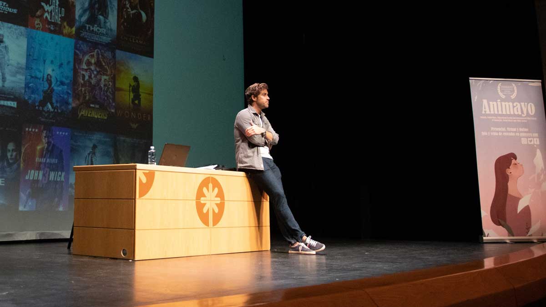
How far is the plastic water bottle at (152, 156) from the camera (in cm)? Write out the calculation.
Opposite edges: (152, 145), (152, 164)
Physical size ≈ 16.1 cm
Apparent size = 164 − 145 = 19 px
Focal length ≈ 510 px
Depth = focal length × physical size / apparent size = 510 × 16.1 / 19 = 432.2 cm
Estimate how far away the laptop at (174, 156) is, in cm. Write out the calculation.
Opposite edges: (161, 154), (187, 157)
Physical size ≈ 21.6 cm
Apparent size = √((187 − 161)² + (157 − 154)²) = 26 px
Depth = focal length × physical size / apparent size = 510 × 21.6 / 26 = 423.7 cm
